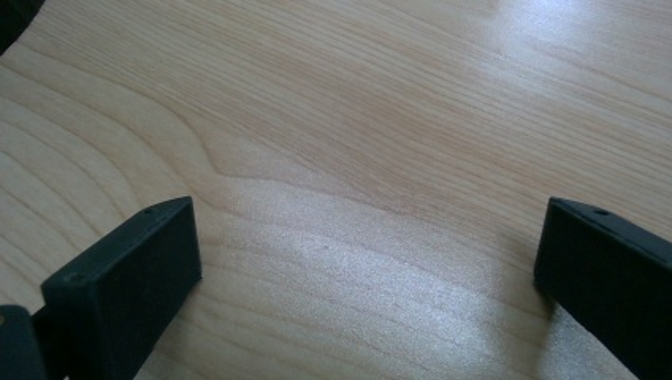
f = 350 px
Q1. How much distance separates the camera from the surface at [244, 307]?
[1] 0.029 m
[2] 0.052 m
[3] 0.094 m
[4] 0.170 m
A1. [3]

Q2. Compute the depth of the surface at [538, 265] in camera coordinates.
[1] 0.184 m
[2] 0.371 m
[3] 0.091 m
[4] 0.748 m
A2. [3]

Q3. Has the surface at [62, 171] got more than 0.08 m of space between it and the camera?
[1] No
[2] Yes
A3. [2]

